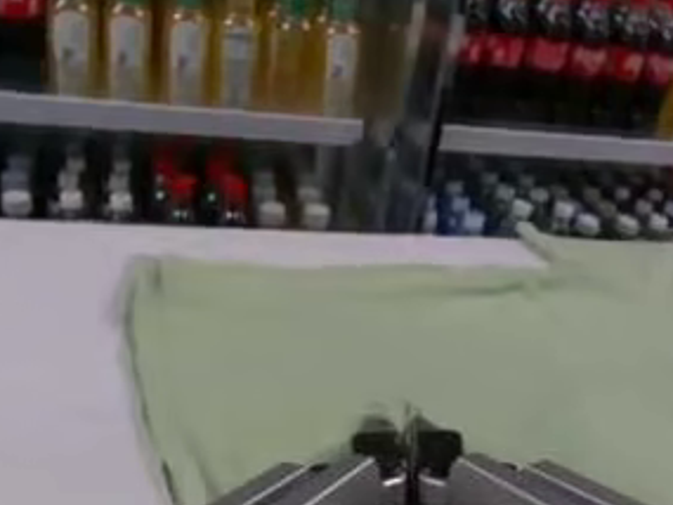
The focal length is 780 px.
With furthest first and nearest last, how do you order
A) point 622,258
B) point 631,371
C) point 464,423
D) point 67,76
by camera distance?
point 67,76 → point 622,258 → point 631,371 → point 464,423

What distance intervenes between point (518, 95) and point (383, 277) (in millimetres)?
752

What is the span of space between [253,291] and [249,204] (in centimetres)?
71.5

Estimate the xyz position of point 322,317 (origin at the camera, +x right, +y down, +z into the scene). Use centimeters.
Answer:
(-0.9, 4.1, 50.1)

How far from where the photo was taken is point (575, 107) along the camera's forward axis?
1.250 metres

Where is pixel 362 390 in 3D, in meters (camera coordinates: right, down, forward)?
(0.015, 0.078, 0.440)

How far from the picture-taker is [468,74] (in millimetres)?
1172

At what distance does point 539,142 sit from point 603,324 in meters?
0.723

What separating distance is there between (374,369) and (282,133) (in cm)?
69.9

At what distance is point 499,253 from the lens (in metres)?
0.632

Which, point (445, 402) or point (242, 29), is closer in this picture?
point (445, 402)

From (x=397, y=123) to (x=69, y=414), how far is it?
0.762 m

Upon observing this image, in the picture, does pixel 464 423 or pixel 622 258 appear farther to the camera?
pixel 622 258

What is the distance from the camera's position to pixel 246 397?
0.419 meters

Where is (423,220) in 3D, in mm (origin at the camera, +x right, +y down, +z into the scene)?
(128, -47, 1136)

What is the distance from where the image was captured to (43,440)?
0.368 metres

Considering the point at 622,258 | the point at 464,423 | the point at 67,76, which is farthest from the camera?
the point at 67,76

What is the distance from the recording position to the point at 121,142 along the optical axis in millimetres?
1246

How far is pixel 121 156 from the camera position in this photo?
122.1 cm

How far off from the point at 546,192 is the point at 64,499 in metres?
1.153

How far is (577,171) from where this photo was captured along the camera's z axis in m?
1.533

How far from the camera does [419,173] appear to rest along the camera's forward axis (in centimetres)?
110.4

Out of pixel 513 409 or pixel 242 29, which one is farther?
pixel 242 29
